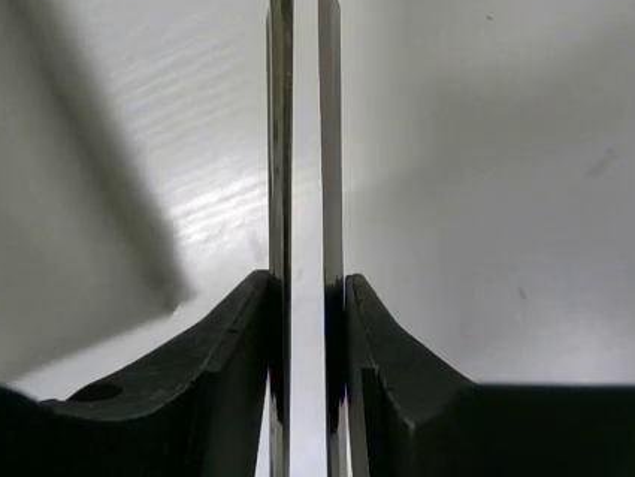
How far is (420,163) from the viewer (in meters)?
0.195

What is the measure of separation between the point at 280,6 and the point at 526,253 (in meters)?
0.116

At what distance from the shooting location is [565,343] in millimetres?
202

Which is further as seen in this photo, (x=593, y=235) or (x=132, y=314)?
(x=132, y=314)

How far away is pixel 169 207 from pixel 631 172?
6.16 inches

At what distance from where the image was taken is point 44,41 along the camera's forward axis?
0.198 metres

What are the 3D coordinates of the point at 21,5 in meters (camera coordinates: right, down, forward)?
(-0.100, -0.079, 0.195)

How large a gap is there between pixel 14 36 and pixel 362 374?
18.0 centimetres

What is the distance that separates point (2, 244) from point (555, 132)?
196mm

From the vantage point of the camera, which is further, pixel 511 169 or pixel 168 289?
pixel 168 289

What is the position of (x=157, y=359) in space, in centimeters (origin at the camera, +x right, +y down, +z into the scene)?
(-2.5, 1.9, 9.2)

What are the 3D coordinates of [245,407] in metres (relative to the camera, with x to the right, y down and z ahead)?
(-0.014, 0.032, 0.114)

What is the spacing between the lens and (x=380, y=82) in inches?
7.52

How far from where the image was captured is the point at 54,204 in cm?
20.7

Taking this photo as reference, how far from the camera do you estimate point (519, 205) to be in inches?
7.63

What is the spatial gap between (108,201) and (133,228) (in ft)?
0.042

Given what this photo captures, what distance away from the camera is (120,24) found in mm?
197

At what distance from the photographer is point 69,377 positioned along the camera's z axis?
23.0 centimetres

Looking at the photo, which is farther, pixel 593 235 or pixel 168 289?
pixel 168 289

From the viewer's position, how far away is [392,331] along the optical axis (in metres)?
0.104

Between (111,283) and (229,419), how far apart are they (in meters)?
0.128
